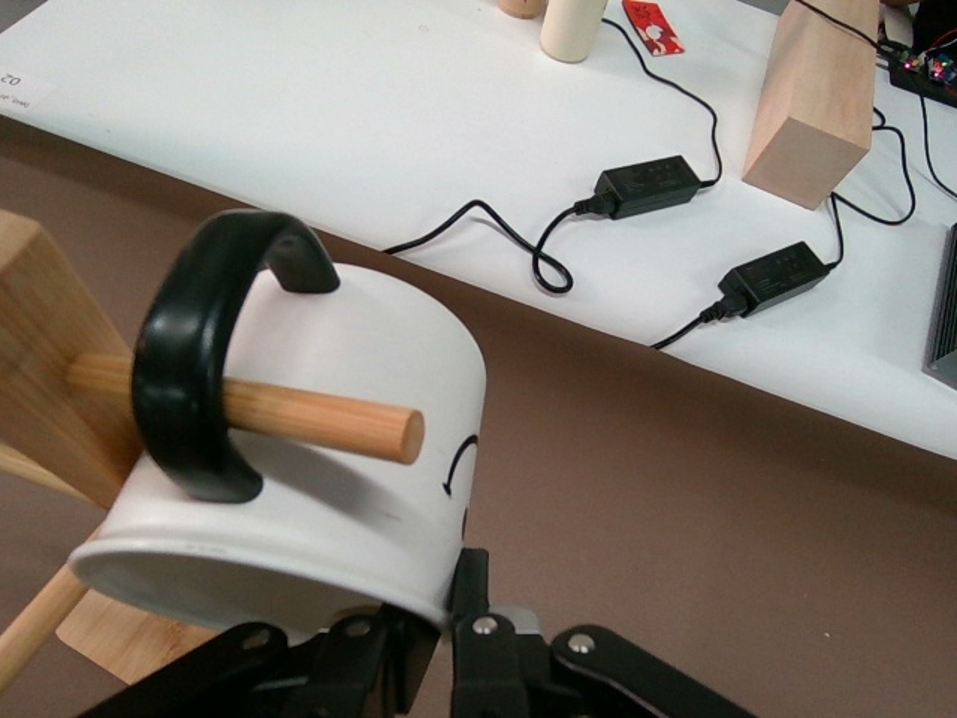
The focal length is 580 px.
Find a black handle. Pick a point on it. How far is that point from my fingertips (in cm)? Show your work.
Where the fingertips would meet: pixel (446, 584), depth ≈ 16.4 cm
Black handle: pixel (195, 313), depth ≈ 9.1 cm
Forward = object depth − fingertip depth = 9.1 − 16.4 = -7.3 cm
Right of the fingertips ≈ -3.5 cm
Down from the fingertips ≈ -7.0 cm
Straight-line distance = √(forward² + right² + down²) = √((-7.3)² + (-3.5)² + (-7.0)²) = 10.7 cm
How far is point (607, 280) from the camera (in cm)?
57.3
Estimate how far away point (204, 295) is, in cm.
9.3
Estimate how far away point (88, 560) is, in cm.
12.1
